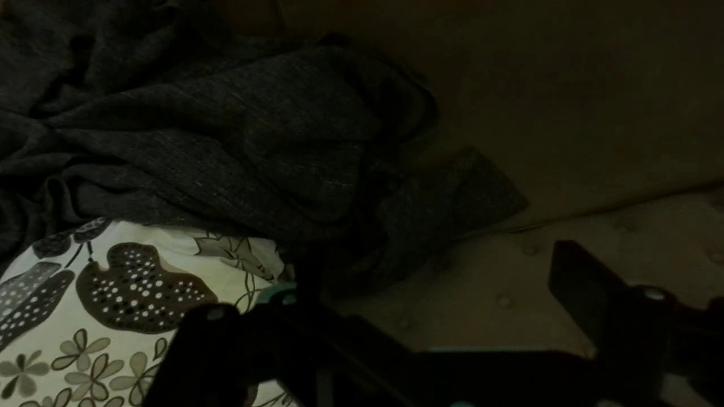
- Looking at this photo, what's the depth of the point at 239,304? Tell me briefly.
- Depth: 497 millimeters.
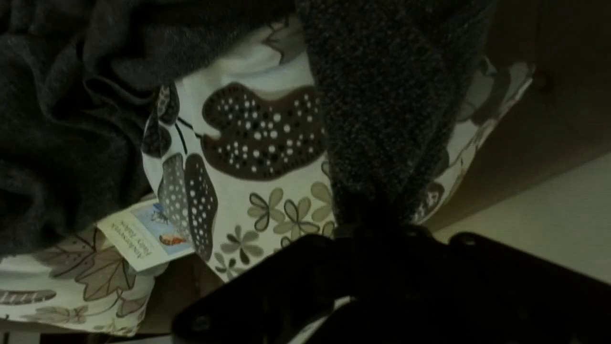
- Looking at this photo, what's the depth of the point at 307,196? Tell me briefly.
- Depth: 357 millimeters.
